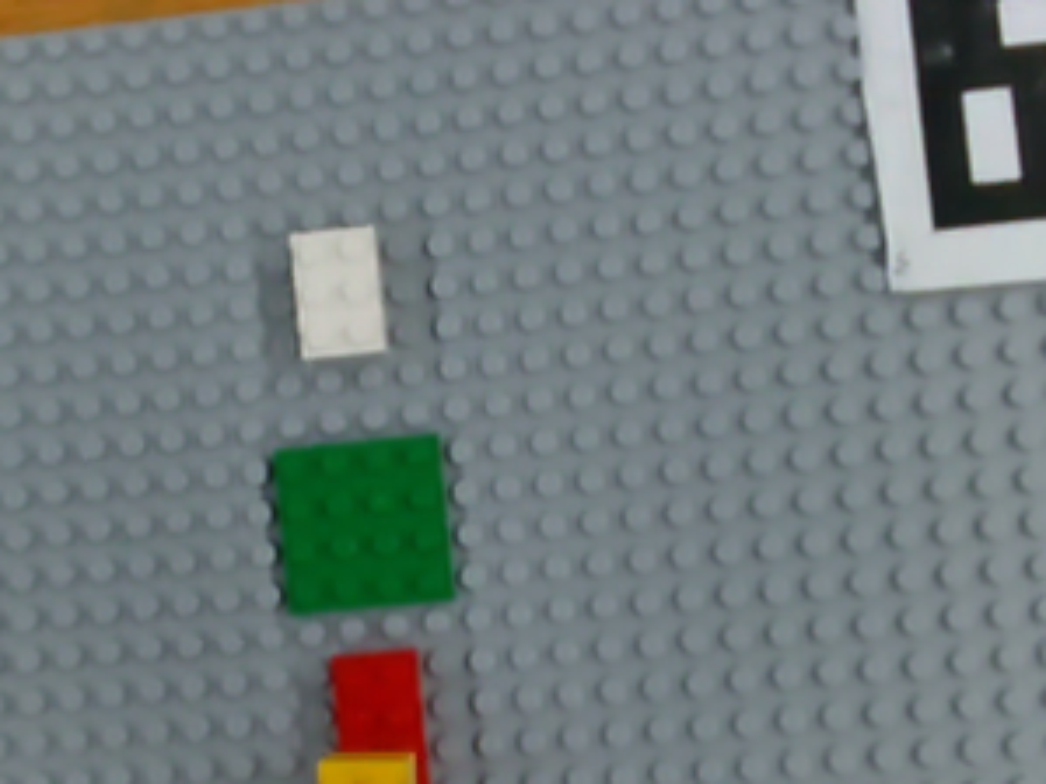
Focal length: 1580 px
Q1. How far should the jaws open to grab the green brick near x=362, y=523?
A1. about 3.1 centimeters

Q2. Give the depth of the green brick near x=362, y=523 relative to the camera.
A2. about 29.8 centimeters

